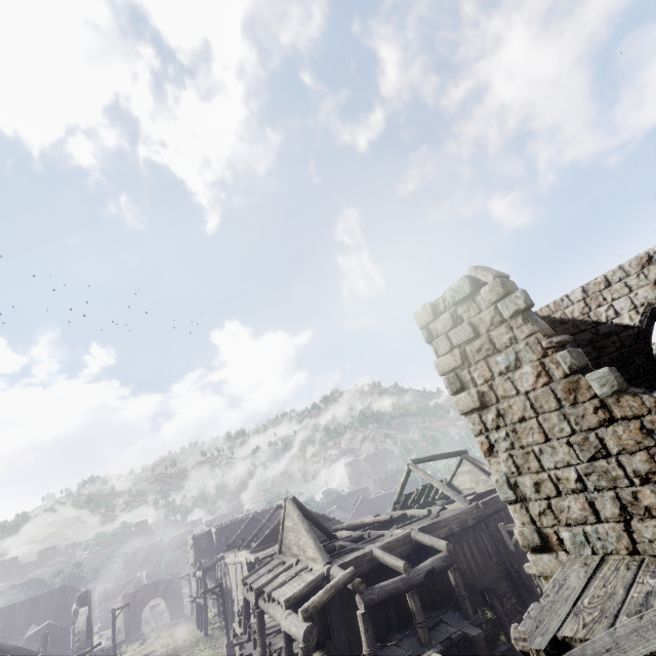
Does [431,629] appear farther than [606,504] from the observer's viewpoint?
Yes

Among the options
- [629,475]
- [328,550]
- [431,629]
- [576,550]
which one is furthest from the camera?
[328,550]

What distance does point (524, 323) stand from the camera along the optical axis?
5.80 meters

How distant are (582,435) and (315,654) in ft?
53.0

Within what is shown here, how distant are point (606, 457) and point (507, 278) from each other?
3318 millimetres

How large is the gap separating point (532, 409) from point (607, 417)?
39.7 inches

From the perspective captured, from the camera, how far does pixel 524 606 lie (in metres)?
16.4

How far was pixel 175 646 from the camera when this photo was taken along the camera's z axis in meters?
30.0

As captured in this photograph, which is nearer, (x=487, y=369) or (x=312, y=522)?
(x=487, y=369)

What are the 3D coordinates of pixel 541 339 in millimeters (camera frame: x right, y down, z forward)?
(3637, 201, 5582)

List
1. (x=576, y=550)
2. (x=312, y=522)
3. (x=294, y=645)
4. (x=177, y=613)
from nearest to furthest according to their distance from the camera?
(x=576, y=550) → (x=294, y=645) → (x=312, y=522) → (x=177, y=613)

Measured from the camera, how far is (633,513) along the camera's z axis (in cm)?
464

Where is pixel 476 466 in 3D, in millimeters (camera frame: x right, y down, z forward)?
(10894, 10215, 24125)

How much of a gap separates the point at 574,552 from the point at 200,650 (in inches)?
1367

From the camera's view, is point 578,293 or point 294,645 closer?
point 578,293

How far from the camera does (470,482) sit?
80.4ft

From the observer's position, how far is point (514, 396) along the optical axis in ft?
19.4

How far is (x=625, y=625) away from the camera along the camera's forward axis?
3.28m

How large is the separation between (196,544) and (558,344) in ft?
166

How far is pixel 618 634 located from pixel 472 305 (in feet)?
15.8

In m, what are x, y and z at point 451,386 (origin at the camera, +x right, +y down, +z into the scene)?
(2.57, 1.23, 6.82)

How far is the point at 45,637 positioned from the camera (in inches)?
1153

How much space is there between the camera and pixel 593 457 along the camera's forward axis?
16.4 feet
